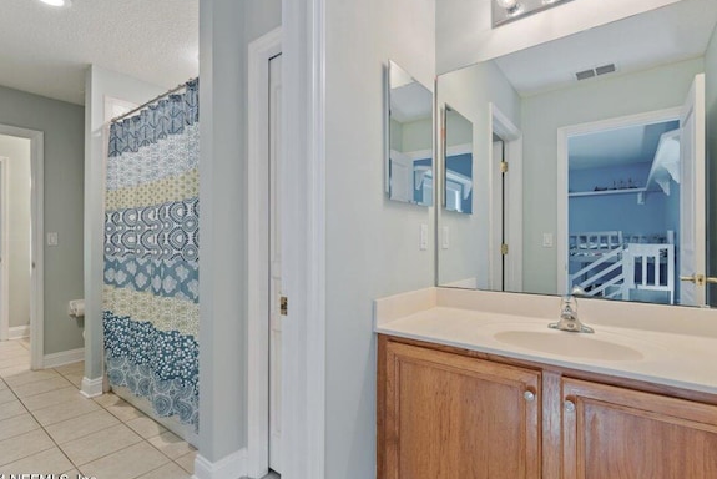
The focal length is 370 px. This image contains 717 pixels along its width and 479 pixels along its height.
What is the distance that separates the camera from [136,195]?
7.91 feet

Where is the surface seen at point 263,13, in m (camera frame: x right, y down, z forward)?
(-0.44, -1.05, 1.71)

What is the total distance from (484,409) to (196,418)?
4.98ft

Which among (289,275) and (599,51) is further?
(599,51)

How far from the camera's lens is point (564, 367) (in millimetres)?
1057

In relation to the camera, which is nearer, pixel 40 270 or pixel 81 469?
pixel 81 469

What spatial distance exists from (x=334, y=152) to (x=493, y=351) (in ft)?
2.73

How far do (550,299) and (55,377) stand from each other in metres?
3.77

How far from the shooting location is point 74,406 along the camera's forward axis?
2528 millimetres

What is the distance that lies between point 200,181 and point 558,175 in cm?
164

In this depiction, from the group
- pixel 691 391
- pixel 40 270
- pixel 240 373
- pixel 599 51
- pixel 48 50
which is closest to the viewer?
pixel 691 391

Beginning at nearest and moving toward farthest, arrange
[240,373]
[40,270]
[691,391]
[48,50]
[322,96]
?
[691,391] < [322,96] < [240,373] < [48,50] < [40,270]

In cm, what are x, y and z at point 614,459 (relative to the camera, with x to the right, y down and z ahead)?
(68, 58, 98)

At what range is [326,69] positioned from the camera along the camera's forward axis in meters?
1.23

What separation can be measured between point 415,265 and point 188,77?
2.54 metres

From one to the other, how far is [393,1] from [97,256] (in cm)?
267

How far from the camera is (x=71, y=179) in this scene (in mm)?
3491

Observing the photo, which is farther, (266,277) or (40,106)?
(40,106)

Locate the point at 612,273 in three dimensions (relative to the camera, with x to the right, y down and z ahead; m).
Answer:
(1.01, 0.14, 1.48)

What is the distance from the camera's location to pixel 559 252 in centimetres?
162

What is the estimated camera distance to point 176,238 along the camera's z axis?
206 cm

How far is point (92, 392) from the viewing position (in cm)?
270

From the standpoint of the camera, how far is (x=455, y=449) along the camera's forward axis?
4.06 feet
